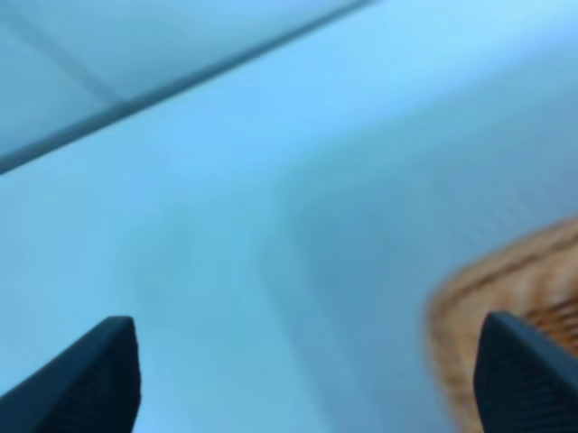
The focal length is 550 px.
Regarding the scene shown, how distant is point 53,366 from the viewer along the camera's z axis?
0.318ft

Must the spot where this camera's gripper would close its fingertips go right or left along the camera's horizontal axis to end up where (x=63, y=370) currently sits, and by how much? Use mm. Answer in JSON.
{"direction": "left", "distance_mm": 43}

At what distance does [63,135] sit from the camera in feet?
1.181

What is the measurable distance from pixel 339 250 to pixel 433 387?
0.302 ft

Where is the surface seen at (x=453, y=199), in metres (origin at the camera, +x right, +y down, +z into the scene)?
(0.092, -0.011, 0.318)

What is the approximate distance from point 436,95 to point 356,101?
0.047 metres

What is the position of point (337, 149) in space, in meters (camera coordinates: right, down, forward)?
(0.026, -0.042, 0.327)

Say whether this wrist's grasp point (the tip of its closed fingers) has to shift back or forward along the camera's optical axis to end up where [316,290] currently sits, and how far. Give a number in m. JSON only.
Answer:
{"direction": "forward", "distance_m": 0.195}

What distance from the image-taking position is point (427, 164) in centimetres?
32.1

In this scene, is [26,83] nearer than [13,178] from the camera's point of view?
Yes

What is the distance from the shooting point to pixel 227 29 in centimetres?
32.8

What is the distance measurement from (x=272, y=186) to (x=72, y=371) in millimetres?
239

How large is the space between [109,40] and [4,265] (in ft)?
0.503

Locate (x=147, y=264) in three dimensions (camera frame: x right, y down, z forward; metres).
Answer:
(-0.088, 0.027, 0.331)

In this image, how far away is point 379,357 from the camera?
1.023 feet

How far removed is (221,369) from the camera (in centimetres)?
32.0

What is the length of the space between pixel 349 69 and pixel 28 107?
0.191 m

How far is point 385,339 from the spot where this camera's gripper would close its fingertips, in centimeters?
19.9

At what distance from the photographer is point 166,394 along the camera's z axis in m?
0.322

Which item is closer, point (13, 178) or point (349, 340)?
point (349, 340)

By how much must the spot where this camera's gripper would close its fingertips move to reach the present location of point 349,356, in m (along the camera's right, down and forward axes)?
(0.028, 0.048, 0.190)

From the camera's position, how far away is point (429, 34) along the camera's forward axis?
1.084 feet

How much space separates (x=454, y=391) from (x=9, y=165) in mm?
309

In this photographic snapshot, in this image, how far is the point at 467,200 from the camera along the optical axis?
0.318 metres
